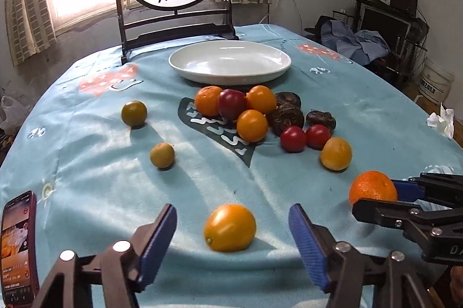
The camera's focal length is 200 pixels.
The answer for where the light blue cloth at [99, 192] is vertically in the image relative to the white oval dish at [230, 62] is down.
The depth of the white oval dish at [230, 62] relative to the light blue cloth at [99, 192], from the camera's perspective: farther.
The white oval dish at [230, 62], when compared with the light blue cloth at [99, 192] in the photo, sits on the right.
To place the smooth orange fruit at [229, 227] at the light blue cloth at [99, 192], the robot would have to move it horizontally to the left in the image.
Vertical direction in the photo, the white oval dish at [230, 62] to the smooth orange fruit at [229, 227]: down.
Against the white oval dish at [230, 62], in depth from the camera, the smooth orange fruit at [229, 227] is closer.
